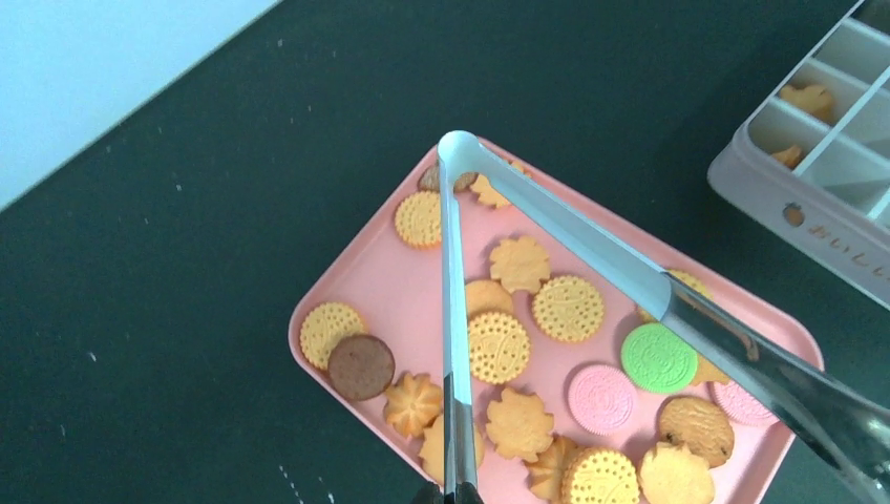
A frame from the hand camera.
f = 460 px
If paint floods the photo upward from the bottom, does the pale pink cookie at x=600, y=387 stay clear of it longer than the orange cookie at x=521, y=257? -> no
If the image were displayed upside down on a monitor, which of the pale pink cookie at x=600, y=387 or the orange cookie at x=521, y=257 would a viewer see further down the screen? -> the orange cookie
Would the pale pink cookie at x=600, y=387 be in the half of this photo touching the neighbouring image if the neighbour went on the right? -> yes
Which half of the picture would contain the pale pink cookie at x=600, y=387, right or left, after a flip that keeps the left and right edges where they are? -> right
